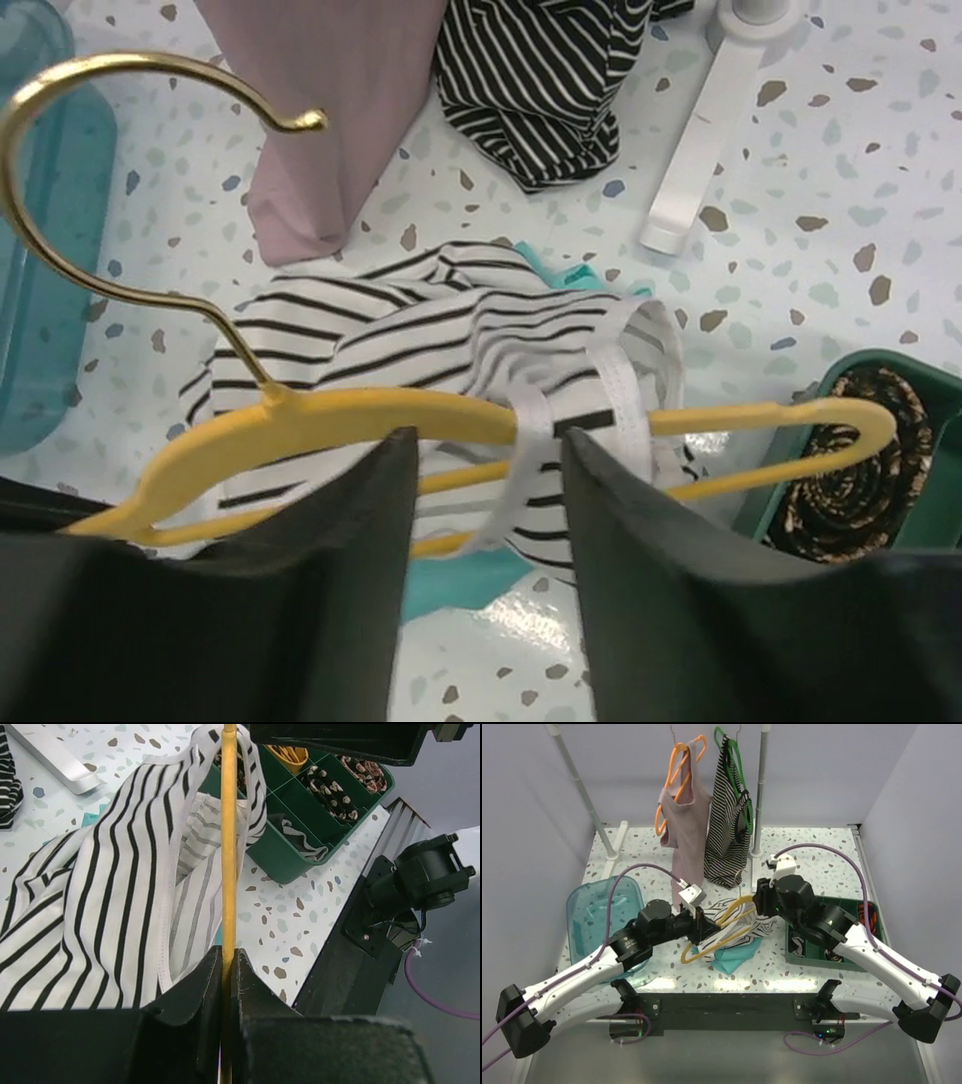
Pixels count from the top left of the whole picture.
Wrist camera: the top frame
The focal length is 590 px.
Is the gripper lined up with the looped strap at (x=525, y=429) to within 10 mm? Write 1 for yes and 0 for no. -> 0
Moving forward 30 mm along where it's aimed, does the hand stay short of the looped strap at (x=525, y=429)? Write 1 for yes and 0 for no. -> 0
